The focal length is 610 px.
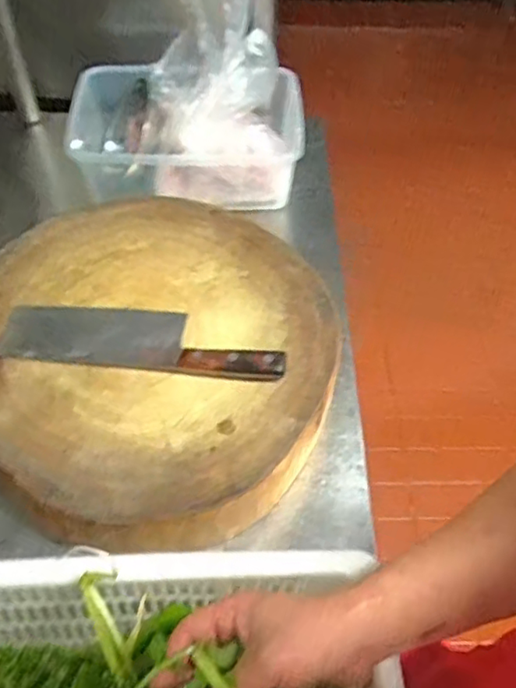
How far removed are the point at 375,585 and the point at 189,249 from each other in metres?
0.517

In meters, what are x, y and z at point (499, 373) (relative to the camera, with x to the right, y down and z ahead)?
(0.686, 0.087, 1.740)

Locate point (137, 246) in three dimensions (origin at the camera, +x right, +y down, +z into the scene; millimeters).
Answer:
(-153, -122, 791)

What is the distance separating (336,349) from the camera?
2.337 feet

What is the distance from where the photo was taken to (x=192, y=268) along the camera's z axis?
774mm

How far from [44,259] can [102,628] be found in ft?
1.620

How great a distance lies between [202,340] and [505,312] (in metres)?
1.457

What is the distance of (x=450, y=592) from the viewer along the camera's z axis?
38.3 centimetres

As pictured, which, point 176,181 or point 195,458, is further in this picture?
point 176,181

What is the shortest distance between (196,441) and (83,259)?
30.2cm

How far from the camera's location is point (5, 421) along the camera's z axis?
63.4 centimetres

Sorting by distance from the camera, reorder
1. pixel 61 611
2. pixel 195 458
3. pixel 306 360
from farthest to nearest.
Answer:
1. pixel 306 360
2. pixel 195 458
3. pixel 61 611

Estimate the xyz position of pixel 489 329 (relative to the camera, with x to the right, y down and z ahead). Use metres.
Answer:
(0.687, -0.038, 1.825)

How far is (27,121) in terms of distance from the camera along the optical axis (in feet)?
3.812

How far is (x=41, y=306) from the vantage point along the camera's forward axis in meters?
0.728

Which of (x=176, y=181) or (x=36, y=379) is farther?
(x=176, y=181)

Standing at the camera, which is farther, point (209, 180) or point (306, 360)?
point (209, 180)

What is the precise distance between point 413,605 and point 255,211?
73.6 cm

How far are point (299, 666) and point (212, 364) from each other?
1.170 feet

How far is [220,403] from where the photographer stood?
2.106 feet

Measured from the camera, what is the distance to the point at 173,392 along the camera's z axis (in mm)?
657

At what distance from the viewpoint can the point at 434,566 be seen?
384mm

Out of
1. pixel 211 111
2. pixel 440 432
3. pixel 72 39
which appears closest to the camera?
pixel 211 111
